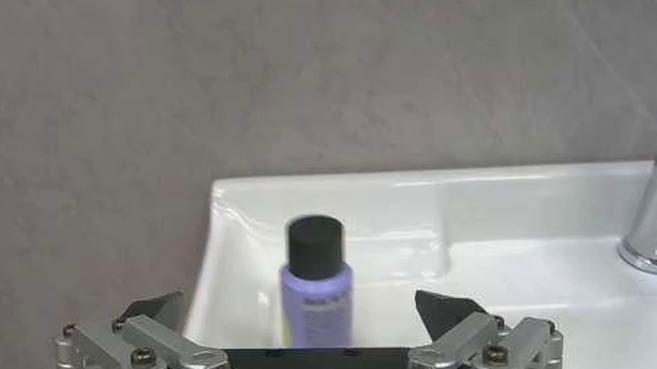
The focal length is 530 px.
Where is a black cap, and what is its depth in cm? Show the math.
Pixel: (315, 235)
Edges: (315, 215), (315, 280)
Apparent span = 280 − 215 = 65 px
Actual span ≈ 3.7 cm
Depth = focal length × actual span ÷ apparent span = 530 × 3.7 ÷ 65 = 30.2 cm
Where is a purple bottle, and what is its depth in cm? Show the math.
Pixel: (315, 276)
Edges: (281, 281), (352, 281)
Apparent span = 352 − 281 = 71 px
Actual span ≈ 4.2 cm
Depth = focal length × actual span ÷ apparent span = 530 × 4.2 ÷ 71 = 31.4 cm
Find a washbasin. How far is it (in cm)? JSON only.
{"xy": [519, 241], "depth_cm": 48.6}
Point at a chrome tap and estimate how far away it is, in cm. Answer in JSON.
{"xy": [653, 245], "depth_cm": 44.2}
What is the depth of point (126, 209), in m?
0.527
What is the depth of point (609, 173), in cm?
47.3
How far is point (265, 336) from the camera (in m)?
0.419
